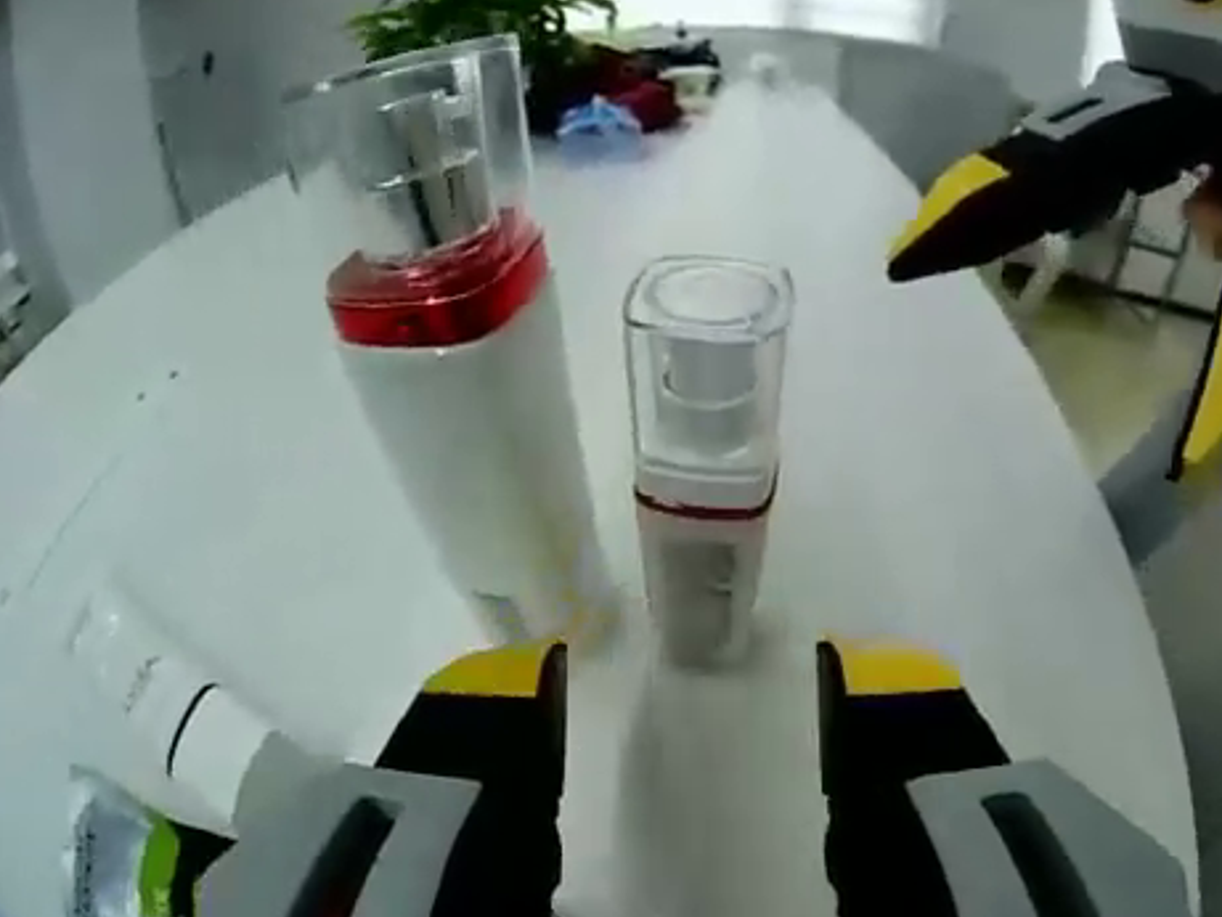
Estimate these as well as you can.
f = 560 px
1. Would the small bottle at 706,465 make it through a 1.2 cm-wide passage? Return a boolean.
false
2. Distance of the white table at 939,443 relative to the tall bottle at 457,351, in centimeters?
22.0 cm
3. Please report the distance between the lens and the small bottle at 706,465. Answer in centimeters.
10.1 cm
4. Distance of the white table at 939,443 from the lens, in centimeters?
23.9 cm
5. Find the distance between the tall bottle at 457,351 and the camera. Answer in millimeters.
90 mm
